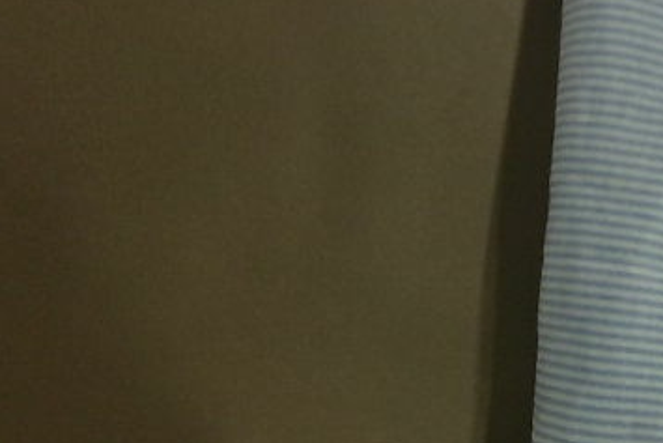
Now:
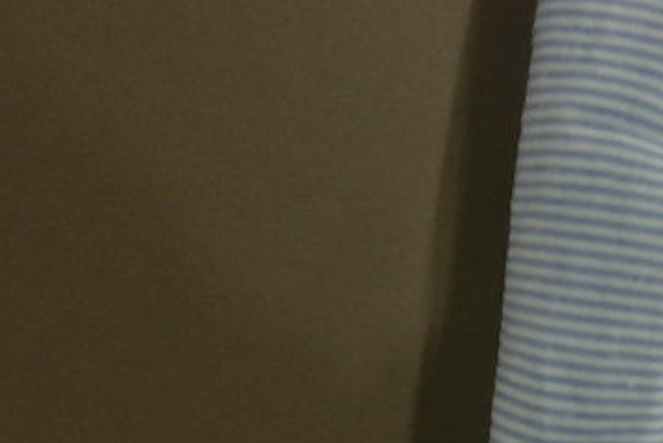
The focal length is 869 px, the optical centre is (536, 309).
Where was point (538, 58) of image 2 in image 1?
[557, 206]
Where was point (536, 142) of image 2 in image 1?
[559, 272]
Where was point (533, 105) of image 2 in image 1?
[554, 242]
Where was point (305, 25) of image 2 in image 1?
[372, 187]
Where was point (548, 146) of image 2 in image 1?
[569, 276]
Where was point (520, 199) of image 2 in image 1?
[547, 314]
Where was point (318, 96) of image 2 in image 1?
[384, 242]
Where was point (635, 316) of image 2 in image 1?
[645, 403]
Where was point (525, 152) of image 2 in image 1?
[550, 279]
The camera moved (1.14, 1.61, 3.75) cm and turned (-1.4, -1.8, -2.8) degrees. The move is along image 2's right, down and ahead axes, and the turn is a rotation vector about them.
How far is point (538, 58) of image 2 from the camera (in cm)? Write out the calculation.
Match in image 1: (557, 206)
Lens distortion: small
Without the rotation = (557, 206) rotated by (1.4, 1.8, 2.8) degrees = (590, 186)
Disparity in y = 186 - 58 = 128 px
Pixels from centre = 186 - 309 = -123 px
Depth = (focal length * move down - pixels from centre * move ahead) / disparity = (869 * 1.61 - (-123) * 3.75) / 128 = (1399.09 - (-461.25)) / 128 = 1860.34 / 128 = 14.5 cm
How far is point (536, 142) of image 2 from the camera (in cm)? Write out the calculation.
Match in image 1: (559, 272)
Lens distortion: small
Without the rotation = (559, 272) rotated by (1.4, 1.8, 2.8) degrees = (589, 252)
Disparity in y = 252 - 142 = 110 px
Pixels from centre = 252 - 309 = -57 px
Depth = (focal length * move down - pixels from centre * move ahead) / disparity = (869 * 1.61 - (-57) * 3.75) / 110 = (1399.09 - (-213.75)) / 110 = 1612.84 / 110 = 14.7 cm
